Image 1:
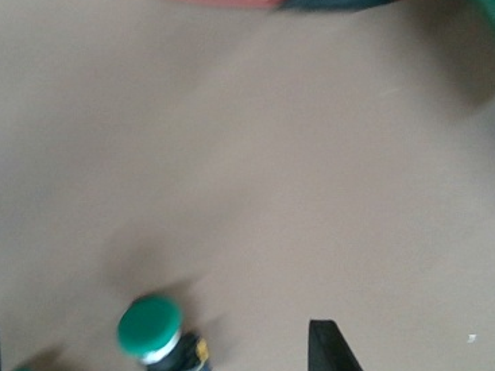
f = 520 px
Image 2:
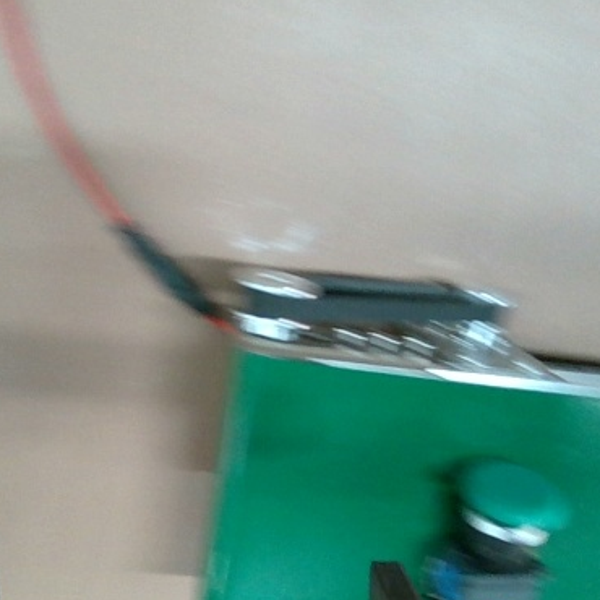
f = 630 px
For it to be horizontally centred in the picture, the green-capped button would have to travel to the left.
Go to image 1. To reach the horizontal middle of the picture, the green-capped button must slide right.
